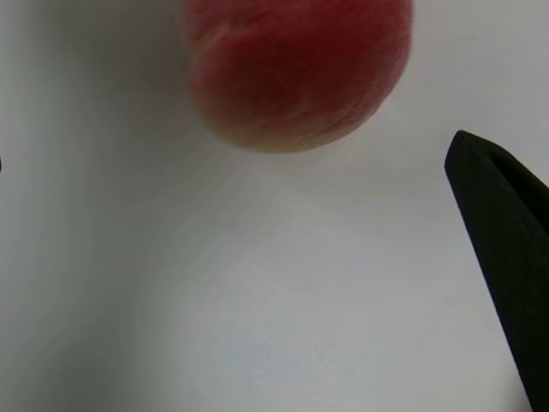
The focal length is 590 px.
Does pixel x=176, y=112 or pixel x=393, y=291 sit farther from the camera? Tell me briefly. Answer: Probably pixel x=393, y=291.
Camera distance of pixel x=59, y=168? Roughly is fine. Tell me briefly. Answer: Close to 21 centimetres.
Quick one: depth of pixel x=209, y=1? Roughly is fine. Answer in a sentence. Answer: I'd say 16 centimetres.
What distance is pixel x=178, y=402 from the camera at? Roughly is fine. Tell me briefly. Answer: About 24 centimetres from the camera.
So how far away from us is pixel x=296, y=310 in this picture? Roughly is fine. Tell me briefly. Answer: 25 centimetres or so.
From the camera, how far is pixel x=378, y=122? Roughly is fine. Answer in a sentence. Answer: It's 24 centimetres away.
